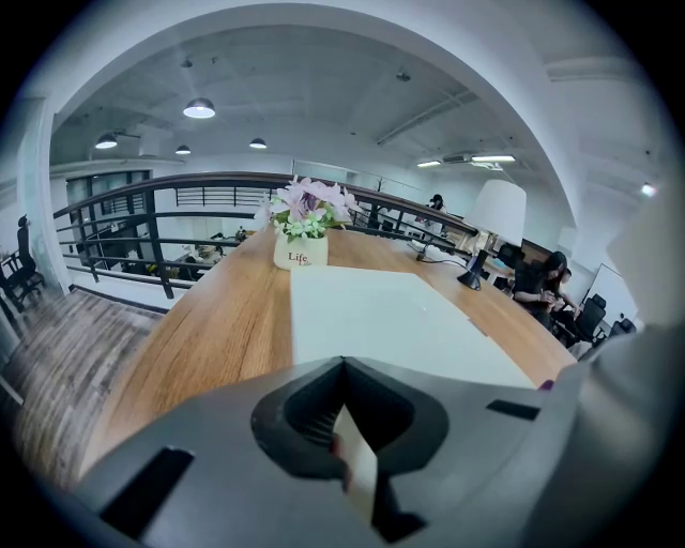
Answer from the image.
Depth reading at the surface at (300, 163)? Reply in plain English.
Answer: Roughly 4.586 m from the viewpoint.
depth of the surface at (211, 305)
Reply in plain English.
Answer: 0.207 m from the camera.
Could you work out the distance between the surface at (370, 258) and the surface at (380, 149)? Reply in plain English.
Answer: I'd say 5.841 m.
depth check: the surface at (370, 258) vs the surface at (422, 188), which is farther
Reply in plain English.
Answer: I think the surface at (422, 188).
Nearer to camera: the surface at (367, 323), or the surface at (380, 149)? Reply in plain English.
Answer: That's the surface at (367, 323).
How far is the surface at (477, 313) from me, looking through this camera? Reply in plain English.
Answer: Its depth is about 0.334 m.
